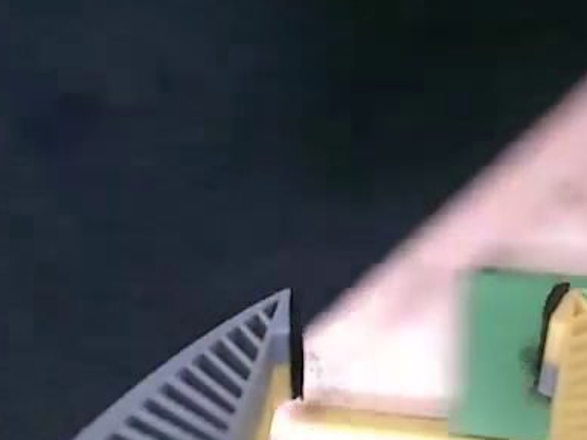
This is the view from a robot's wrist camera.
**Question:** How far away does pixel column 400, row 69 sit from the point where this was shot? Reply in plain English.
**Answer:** The estimated depth of pixel column 400, row 69 from the camera is 5.2 inches.

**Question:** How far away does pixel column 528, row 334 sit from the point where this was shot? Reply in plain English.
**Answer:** Pixel column 528, row 334 appears at a camera distance of 5.4 inches.

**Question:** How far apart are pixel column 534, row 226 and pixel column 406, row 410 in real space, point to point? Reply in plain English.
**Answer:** The estimated distance from pixel column 406, row 410 to pixel column 534, row 226 is 1.8 inches.

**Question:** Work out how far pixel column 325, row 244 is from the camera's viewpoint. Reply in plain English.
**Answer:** Pixel column 325, row 244 appears at a camera distance of 5.6 inches.

